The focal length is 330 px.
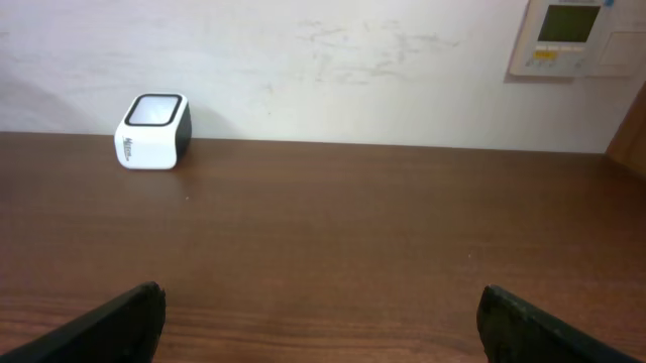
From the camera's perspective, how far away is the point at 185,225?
0.398 metres

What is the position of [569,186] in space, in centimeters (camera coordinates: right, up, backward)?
(40.4, -0.9, -52.5)

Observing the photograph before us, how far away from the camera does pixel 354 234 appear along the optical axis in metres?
0.396

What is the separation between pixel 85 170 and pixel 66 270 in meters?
0.235

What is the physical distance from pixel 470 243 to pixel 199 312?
0.307 meters

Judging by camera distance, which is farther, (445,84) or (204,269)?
(445,84)

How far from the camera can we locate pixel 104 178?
0.487 metres

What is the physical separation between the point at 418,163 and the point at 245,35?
36.6 centimetres

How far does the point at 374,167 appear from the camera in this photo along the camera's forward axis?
551 millimetres

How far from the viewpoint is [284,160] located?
0.561 metres

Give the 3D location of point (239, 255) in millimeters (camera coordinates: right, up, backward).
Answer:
(-88, -82, -357)

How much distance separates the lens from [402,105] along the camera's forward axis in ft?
1.992

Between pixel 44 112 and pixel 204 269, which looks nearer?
pixel 204 269

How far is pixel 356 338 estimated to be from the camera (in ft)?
0.898

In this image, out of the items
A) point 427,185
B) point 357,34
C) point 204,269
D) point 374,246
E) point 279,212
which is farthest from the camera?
point 357,34

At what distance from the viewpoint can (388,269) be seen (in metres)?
0.345

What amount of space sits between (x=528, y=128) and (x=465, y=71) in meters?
0.183

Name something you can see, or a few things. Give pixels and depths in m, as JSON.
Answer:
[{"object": "wall-mounted control panel", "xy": [570, 36], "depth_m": 0.544}]
